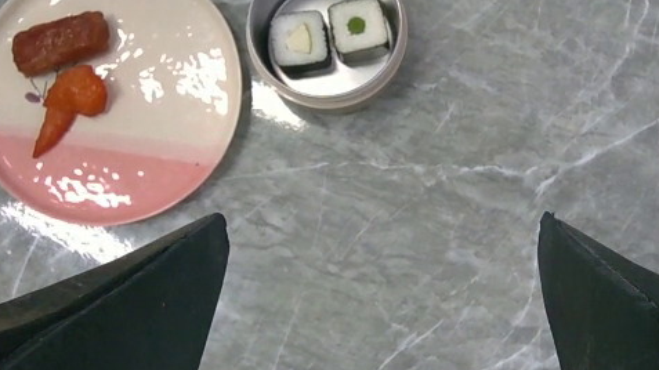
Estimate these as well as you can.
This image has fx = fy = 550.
1. How much reach is still needed along the approach axis to get level with the pink-and-cream plate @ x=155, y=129?
Approximately 204 millimeters.
2. How far to the side of the end effector does the pink-and-cream plate lie?
Roughly 184 millimeters to the left.
